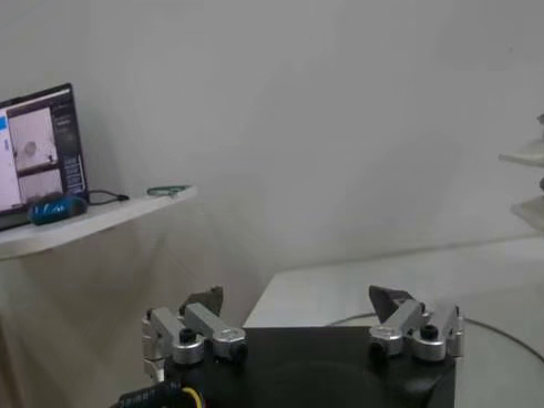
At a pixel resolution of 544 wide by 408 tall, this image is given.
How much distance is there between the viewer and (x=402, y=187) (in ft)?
2.23

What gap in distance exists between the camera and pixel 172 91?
76.8 centimetres

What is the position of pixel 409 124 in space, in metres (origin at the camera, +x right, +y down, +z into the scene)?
(0.250, -0.144, 0.657)

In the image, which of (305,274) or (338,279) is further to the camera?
(305,274)

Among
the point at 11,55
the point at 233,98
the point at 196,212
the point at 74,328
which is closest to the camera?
the point at 233,98

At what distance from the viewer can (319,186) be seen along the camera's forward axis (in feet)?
2.36

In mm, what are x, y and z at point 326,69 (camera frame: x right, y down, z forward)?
(102, -251, 679)

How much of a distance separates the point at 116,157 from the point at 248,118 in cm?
32.7

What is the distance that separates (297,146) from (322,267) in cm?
24.2

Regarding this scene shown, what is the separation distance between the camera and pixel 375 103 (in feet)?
2.19

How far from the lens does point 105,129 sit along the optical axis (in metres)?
0.83

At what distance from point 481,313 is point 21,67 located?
3.425ft

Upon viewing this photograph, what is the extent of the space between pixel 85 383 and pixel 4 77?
799mm

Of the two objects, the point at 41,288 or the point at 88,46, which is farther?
the point at 41,288

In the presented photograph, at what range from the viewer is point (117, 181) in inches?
33.07

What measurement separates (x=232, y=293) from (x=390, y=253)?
353 millimetres

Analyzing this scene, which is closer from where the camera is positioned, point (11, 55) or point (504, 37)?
point (504, 37)

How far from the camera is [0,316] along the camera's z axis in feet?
3.33

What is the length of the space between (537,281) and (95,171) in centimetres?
87.2

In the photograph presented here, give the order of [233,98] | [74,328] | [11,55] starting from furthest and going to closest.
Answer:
[74,328] → [11,55] → [233,98]

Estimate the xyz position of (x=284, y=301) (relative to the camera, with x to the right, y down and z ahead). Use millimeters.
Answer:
(20, 158, 594)

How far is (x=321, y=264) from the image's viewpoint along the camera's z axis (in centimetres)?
73.1

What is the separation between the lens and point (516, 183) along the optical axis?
0.63 metres
